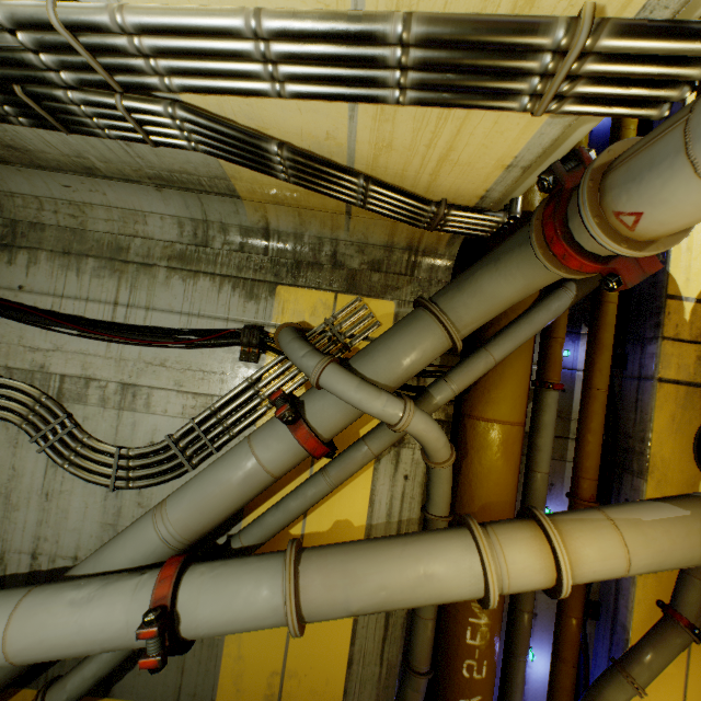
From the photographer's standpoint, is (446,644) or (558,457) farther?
(558,457)

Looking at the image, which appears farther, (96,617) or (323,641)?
(323,641)

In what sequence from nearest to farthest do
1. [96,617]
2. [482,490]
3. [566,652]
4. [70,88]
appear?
[70,88] < [96,617] < [482,490] < [566,652]

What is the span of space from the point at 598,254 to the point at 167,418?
4043 mm

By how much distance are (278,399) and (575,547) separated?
2.55 meters

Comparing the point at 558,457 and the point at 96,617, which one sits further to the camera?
the point at 558,457

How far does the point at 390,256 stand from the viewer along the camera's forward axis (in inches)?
150

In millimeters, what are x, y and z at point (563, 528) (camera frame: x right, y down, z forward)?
(1636, 1367, 2691)

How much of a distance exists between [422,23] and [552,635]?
5.88 meters

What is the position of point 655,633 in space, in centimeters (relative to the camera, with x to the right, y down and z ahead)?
(304, 282, 349)

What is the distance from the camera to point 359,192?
2.73 metres

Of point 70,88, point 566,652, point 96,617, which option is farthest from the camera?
point 566,652

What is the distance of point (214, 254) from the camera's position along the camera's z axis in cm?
380

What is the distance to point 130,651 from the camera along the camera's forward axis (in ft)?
10.2

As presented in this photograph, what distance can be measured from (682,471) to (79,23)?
603cm

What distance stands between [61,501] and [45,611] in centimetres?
145

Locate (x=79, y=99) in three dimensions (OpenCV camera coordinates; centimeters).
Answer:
(-161, -149, 208)

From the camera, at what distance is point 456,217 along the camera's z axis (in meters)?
2.92

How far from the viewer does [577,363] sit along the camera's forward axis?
14.2ft

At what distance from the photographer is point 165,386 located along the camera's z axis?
12.3 ft

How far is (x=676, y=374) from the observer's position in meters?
3.89

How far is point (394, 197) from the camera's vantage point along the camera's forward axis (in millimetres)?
2740

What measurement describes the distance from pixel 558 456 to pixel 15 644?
17.3 feet
